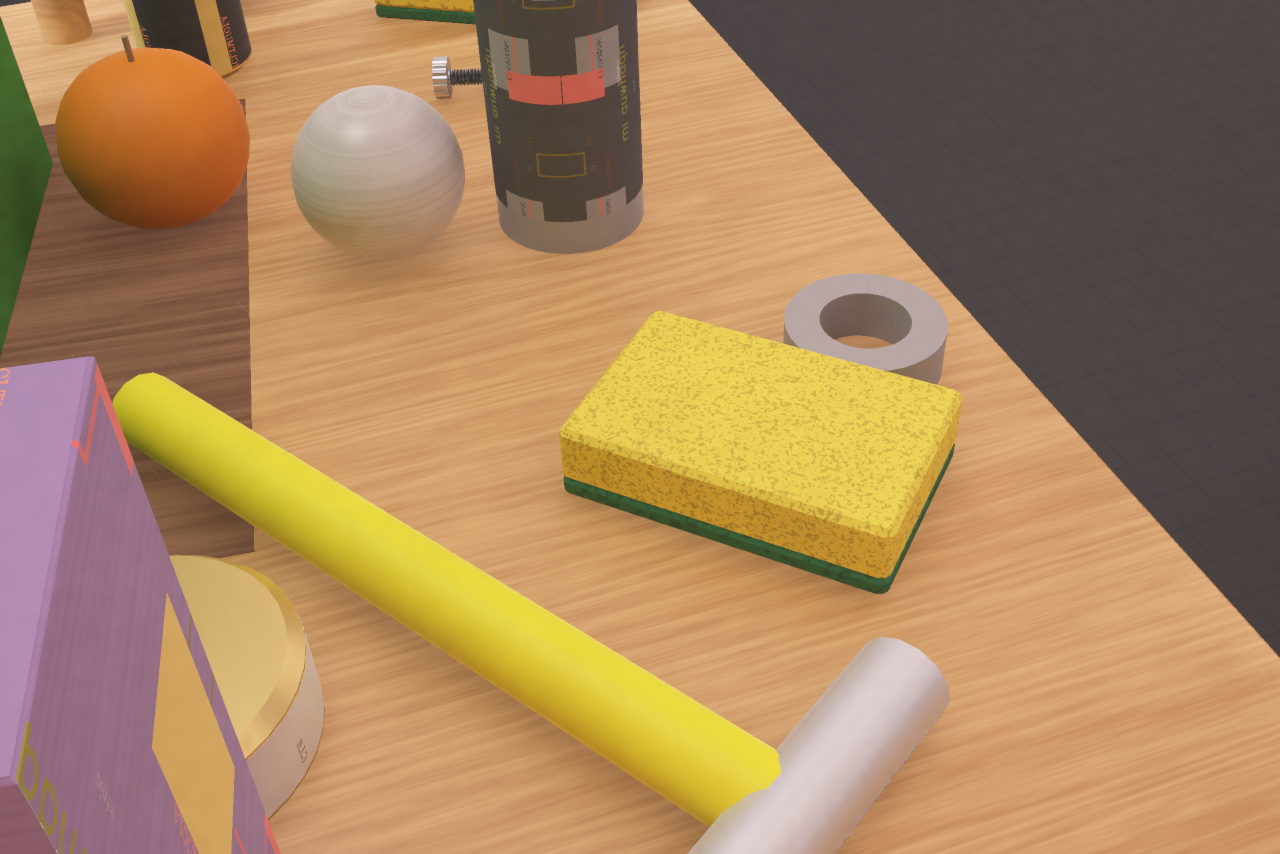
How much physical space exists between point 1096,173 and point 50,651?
2.159 m

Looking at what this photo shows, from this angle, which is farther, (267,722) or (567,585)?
(567,585)

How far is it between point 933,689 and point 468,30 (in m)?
0.471

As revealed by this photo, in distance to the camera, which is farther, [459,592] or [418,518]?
[418,518]

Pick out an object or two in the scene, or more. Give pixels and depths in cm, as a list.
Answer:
- sponge (764,448): 42.0 cm

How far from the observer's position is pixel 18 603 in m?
0.182

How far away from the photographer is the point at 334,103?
1.692ft

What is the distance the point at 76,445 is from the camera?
206 mm

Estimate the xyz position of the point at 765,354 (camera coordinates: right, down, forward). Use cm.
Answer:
(4.1, -2.4, 45.4)

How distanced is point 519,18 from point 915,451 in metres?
0.209

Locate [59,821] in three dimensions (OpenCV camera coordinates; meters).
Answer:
(-0.073, 0.050, 0.174)

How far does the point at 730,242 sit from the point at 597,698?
24.9 centimetres

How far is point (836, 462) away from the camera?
0.414 meters

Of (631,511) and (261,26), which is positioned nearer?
(631,511)

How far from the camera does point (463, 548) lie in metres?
0.430

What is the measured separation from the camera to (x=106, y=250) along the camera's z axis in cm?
56.2

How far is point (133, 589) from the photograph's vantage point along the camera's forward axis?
22.5 cm

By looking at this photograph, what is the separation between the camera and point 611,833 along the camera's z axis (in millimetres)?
352
